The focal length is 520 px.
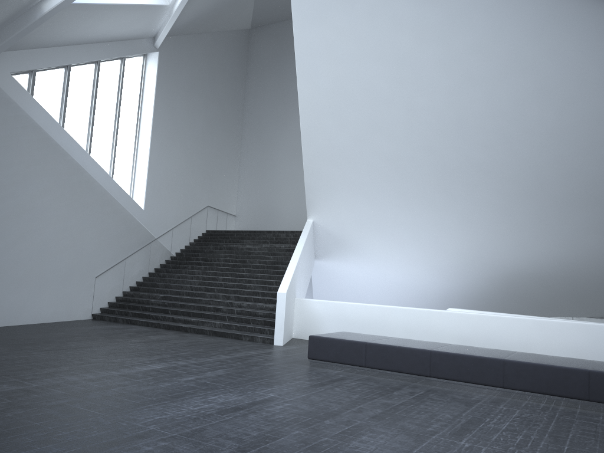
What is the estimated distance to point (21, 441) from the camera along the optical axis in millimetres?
4612

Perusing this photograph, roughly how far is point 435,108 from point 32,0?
8873 millimetres

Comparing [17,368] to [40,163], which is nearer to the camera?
[17,368]

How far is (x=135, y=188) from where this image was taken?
18744 mm

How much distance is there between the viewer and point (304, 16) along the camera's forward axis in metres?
12.5

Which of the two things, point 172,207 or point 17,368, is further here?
point 172,207

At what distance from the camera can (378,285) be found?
62.5 ft

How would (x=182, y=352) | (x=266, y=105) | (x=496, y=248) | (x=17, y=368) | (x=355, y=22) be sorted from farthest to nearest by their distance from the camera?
(x=266, y=105), (x=496, y=248), (x=355, y=22), (x=182, y=352), (x=17, y=368)

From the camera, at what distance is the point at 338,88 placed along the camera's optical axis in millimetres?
13545

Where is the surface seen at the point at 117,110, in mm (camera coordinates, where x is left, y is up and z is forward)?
(6247, 3928, 17728)

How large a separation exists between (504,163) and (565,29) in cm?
349

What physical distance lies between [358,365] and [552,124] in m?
6.53

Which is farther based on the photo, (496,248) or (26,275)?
(496,248)

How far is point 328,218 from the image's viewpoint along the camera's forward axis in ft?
58.5

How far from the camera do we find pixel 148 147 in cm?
1880

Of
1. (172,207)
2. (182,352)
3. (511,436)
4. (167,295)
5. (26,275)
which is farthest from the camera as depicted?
(172,207)

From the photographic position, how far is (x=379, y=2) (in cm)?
1122

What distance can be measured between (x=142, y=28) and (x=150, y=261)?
7.99 meters

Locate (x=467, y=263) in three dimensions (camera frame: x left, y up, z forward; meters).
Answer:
(-4.92, -1.11, 15.56)

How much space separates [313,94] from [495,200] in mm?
5524

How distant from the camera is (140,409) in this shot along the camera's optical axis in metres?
5.93

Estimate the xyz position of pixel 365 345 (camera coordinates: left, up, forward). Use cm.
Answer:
(-111, -210, 919)

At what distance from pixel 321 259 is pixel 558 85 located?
447 inches
